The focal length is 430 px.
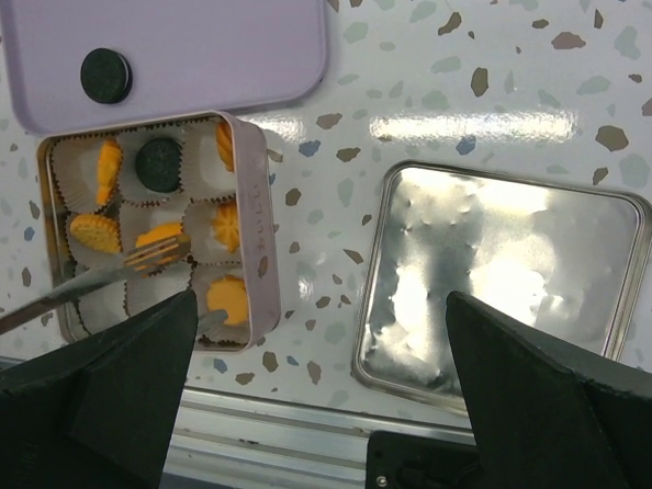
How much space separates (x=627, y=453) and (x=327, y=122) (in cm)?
31.4

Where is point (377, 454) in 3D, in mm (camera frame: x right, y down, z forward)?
(42, 173, 352)

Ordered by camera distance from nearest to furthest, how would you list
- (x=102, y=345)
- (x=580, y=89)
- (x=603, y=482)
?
(x=603, y=482), (x=102, y=345), (x=580, y=89)

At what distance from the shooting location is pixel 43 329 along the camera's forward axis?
440 millimetres

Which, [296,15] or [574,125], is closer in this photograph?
[574,125]

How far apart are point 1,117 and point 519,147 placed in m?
0.479

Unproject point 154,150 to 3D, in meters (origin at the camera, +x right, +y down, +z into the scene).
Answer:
(-0.145, -0.079, 0.364)

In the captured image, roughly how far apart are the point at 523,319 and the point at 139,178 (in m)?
0.332

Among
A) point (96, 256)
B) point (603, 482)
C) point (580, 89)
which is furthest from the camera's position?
point (96, 256)

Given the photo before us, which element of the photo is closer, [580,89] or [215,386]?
[580,89]

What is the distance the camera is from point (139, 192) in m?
0.368

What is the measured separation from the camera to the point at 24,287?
1.445 feet

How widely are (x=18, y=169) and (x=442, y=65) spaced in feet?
1.352

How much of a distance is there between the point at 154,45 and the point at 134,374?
0.356m

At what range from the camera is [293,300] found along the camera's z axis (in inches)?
14.48

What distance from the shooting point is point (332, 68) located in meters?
0.339

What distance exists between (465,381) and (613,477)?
6.3 centimetres

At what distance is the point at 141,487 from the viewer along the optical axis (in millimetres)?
102

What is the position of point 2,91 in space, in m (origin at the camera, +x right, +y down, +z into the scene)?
(-0.319, -0.151, 0.421)

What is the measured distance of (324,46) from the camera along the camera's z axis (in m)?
0.336

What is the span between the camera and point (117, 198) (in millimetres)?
365

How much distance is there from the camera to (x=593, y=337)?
31.2cm

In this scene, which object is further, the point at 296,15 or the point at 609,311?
the point at 296,15
